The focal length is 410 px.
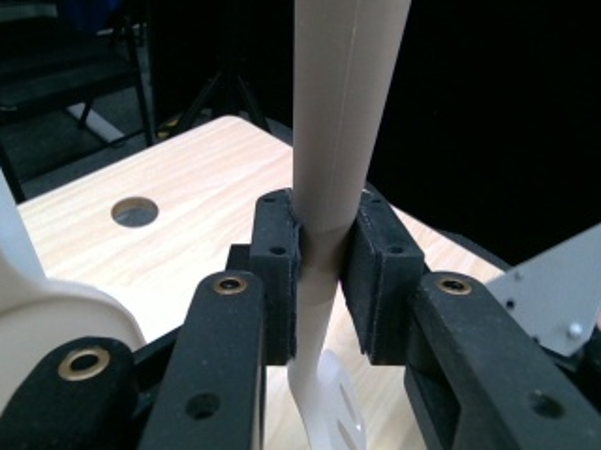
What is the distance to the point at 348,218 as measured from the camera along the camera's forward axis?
0.097 meters

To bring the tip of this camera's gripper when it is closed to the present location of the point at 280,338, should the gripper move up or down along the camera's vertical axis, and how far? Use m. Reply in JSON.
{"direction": "down", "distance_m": 0.022}

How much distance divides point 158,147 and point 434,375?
536 millimetres

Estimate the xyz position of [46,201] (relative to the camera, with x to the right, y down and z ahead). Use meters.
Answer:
(-0.277, -0.026, 0.434)

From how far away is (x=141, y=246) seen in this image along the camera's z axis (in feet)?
1.370

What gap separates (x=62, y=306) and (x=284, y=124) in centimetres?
159.0

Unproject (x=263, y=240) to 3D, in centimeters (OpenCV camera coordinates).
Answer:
(-0.8, 0.3, 8.8)

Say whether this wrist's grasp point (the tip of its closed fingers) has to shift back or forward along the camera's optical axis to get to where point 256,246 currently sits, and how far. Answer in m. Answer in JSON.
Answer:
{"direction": "back", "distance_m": 0.026}

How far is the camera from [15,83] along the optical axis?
96.3cm

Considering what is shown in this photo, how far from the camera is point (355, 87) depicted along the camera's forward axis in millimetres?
71

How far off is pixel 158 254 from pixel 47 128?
1.470 metres

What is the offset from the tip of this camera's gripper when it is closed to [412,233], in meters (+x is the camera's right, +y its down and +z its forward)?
(0.135, 0.009, 0.412)

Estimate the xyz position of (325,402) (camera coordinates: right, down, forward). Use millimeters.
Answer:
(10, 72, 166)

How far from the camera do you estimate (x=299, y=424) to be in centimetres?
32.2

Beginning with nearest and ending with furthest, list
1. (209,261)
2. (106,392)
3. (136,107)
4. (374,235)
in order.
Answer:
(106,392)
(374,235)
(209,261)
(136,107)

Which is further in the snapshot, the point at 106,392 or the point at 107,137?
the point at 107,137

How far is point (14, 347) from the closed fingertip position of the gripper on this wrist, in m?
0.136

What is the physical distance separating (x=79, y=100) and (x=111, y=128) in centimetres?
54.1

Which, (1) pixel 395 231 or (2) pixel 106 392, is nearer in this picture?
(2) pixel 106 392

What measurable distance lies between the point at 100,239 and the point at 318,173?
38.9 cm

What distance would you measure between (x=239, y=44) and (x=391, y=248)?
1.512 meters

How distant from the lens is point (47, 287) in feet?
0.514

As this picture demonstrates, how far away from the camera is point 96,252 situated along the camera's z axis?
40.0cm

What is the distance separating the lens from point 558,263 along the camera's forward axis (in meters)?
0.205

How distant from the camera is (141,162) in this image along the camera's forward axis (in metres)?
0.516

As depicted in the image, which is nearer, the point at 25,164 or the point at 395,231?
the point at 395,231

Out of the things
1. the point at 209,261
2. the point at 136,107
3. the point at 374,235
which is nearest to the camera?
the point at 374,235
